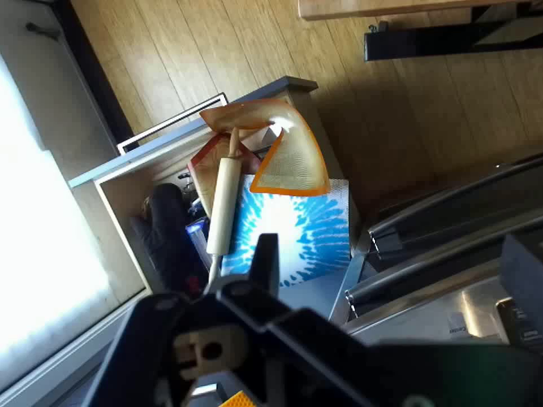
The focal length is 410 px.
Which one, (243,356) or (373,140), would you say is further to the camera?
(373,140)

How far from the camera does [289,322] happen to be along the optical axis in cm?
9.5

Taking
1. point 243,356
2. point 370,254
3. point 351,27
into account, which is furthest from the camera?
point 351,27

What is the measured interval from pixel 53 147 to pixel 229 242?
2.105 ft

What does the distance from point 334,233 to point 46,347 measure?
2.678 ft

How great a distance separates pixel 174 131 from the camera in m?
1.164

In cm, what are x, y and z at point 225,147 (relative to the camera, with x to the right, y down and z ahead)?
(-13.7, -17.0, 127.3)

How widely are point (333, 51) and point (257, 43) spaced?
0.833 ft

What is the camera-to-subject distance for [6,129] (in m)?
1.243

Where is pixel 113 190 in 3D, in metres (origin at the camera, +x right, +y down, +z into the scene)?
(-0.479, -0.041, 1.319)

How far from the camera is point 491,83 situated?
3.769 feet

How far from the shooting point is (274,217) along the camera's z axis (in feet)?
3.711

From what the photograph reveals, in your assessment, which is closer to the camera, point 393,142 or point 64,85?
point 393,142

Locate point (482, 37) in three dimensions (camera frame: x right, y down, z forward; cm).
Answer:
(56.8, -45.0, 107.6)

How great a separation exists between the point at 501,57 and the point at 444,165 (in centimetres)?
34.0

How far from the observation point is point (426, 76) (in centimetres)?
120.5

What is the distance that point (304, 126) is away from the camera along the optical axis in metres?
1.134

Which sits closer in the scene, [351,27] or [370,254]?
[370,254]

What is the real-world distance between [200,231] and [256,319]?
3.971ft

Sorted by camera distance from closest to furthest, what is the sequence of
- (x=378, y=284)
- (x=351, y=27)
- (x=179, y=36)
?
(x=378, y=284) → (x=351, y=27) → (x=179, y=36)

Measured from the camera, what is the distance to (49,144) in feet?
4.423

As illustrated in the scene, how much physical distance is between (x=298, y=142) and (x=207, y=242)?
1.369 feet

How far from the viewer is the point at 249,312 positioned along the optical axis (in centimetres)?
10.7
